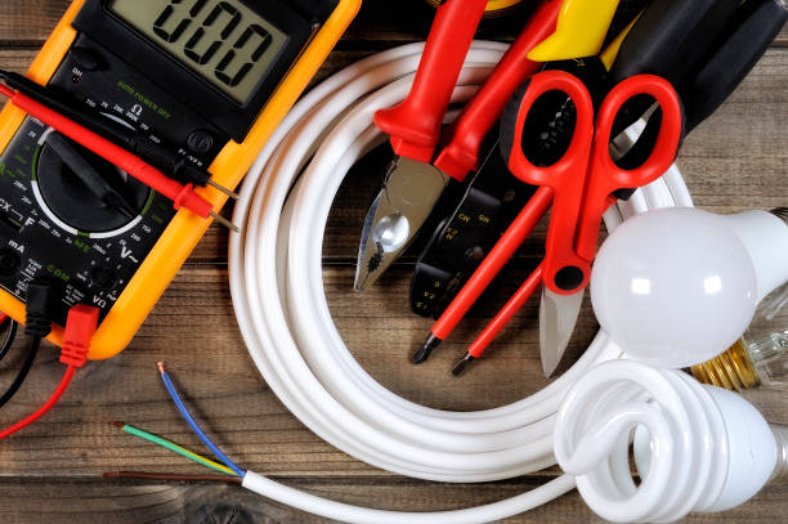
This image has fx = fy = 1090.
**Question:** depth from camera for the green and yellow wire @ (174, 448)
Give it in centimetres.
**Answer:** 44.9 cm

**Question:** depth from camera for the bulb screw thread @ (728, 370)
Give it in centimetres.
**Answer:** 44.5 cm

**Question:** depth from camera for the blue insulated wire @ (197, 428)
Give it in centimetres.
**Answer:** 44.9 cm

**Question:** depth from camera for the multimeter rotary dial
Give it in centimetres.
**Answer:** 41.2 cm

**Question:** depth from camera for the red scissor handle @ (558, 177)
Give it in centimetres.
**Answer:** 40.1 cm

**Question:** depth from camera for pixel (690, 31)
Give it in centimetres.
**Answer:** 38.9 cm

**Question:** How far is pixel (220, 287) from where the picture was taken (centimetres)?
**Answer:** 45.8 cm

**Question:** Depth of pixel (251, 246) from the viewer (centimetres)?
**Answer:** 42.5 cm

